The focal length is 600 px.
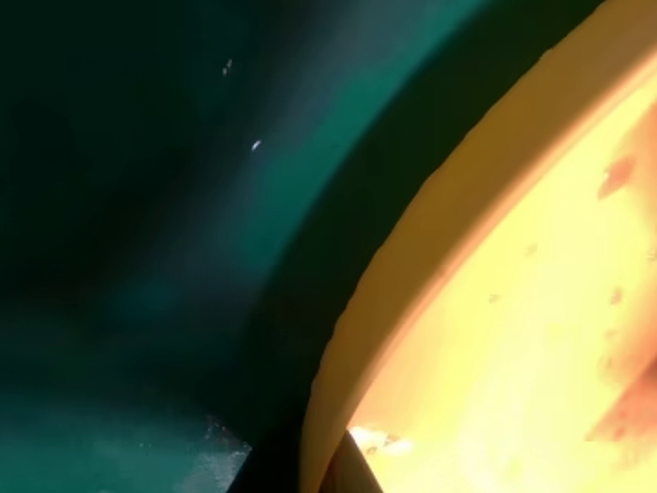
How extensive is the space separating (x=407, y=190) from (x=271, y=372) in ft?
0.105

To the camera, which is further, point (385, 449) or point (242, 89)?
point (385, 449)

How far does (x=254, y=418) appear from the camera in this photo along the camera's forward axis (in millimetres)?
90

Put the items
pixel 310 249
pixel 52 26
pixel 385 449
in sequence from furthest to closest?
1. pixel 385 449
2. pixel 310 249
3. pixel 52 26

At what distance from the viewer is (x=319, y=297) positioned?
0.081m

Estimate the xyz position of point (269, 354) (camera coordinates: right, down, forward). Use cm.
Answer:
(-0.8, 1.5, 8.3)

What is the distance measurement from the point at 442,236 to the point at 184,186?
0.109ft

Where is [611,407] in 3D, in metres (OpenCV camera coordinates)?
(0.058, 0.033, 0.125)

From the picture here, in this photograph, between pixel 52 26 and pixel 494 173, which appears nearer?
pixel 52 26

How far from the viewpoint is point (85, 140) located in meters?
0.060

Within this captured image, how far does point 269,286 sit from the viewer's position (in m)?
0.077

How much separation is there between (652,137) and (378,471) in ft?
0.224

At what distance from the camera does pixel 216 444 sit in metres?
0.091

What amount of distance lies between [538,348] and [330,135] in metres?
0.060

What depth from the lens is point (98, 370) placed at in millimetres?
76

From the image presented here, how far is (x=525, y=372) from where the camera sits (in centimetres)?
10.7

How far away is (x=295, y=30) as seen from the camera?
0.197 ft

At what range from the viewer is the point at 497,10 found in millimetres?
66

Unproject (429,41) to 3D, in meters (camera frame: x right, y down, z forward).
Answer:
(0.011, -0.022, 0.065)

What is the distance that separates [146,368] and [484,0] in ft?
0.200

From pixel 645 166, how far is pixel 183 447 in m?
0.081

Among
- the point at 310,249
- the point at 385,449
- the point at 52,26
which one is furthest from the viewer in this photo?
the point at 385,449

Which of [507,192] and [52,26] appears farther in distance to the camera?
[507,192]
